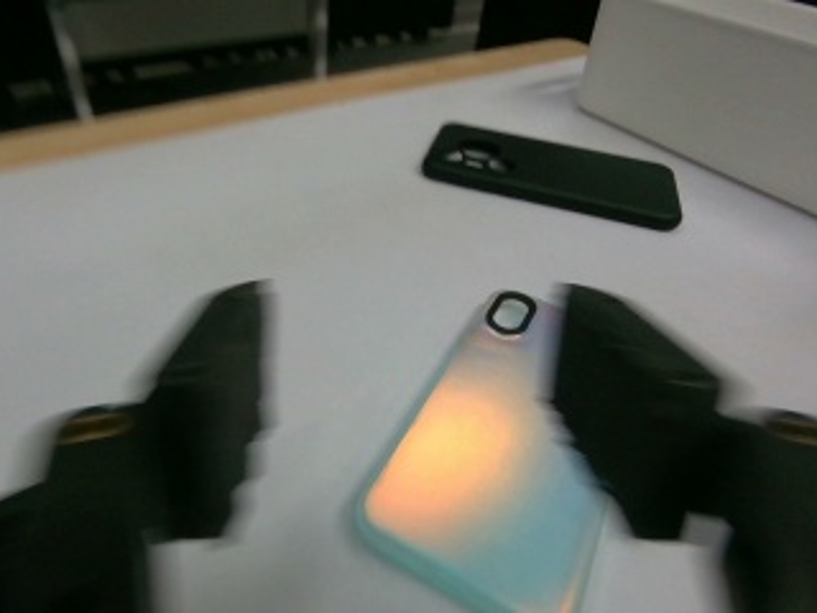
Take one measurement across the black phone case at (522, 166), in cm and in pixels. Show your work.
True size ≈ 16.2 cm
Endpoints: (432, 146), (679, 201)
Size in pixels = √((679 - 432)² + (201 - 146)²) = 253 px
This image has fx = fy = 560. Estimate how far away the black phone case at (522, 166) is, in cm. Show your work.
Distance = focal length × true size / size in pixels = 560 × 16.2 / 253 = 35.9 cm
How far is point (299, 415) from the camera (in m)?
0.222
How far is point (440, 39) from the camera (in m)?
2.562
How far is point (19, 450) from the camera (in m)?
0.201
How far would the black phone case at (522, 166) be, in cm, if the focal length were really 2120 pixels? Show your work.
Distance = focal length × true size / size in pixels = 2120 × 16.2 / 253 = 135.7 cm
